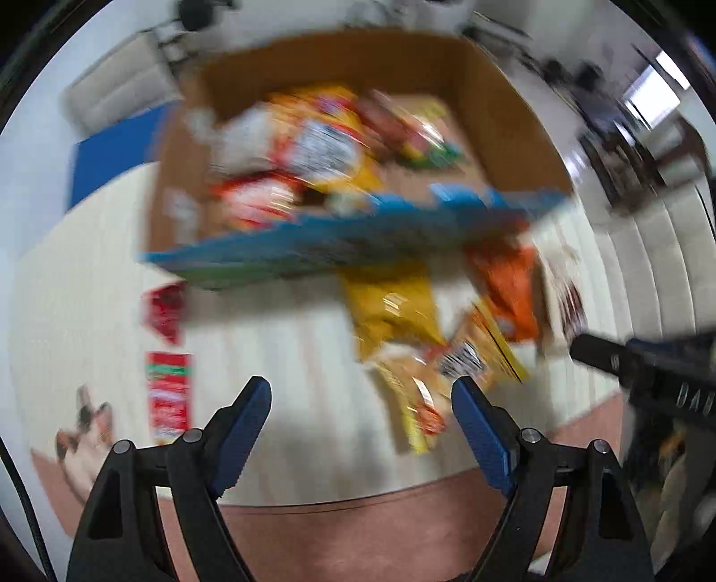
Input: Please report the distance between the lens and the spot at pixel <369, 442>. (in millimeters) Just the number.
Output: 240
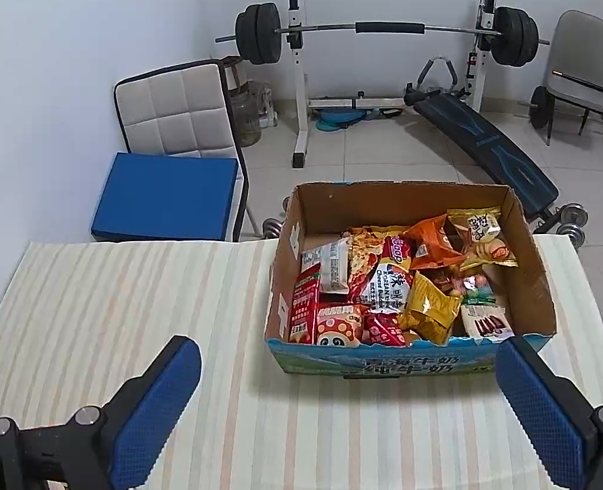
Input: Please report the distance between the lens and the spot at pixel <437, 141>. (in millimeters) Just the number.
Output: 1989
